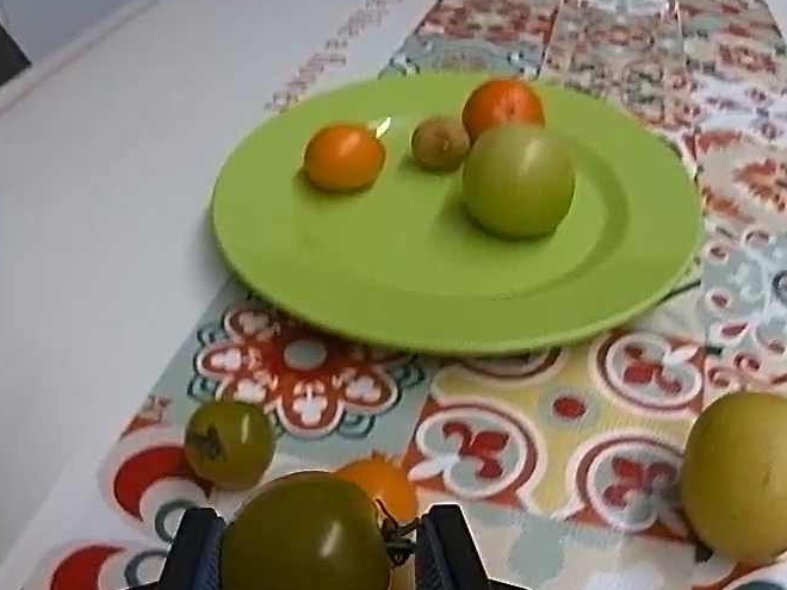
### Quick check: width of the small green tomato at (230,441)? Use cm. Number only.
2.9

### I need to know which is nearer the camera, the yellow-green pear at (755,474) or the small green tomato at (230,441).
yellow-green pear

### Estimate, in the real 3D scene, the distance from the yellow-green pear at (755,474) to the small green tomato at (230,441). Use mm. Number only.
153

